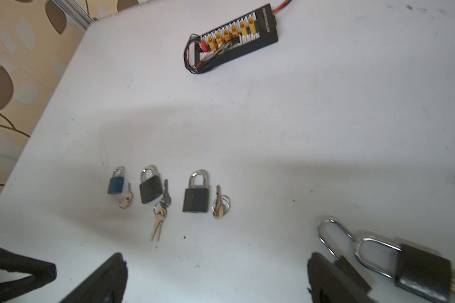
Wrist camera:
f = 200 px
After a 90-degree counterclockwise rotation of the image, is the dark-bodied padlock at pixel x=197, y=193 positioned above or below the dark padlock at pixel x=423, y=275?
Below
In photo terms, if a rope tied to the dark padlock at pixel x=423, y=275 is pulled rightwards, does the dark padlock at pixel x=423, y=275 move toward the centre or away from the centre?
Away from the centre
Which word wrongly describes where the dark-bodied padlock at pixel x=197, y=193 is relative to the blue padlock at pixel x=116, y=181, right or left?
Left
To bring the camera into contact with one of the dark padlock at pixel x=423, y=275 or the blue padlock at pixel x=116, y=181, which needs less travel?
The dark padlock
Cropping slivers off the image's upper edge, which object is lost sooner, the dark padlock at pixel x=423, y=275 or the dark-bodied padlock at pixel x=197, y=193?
The dark-bodied padlock
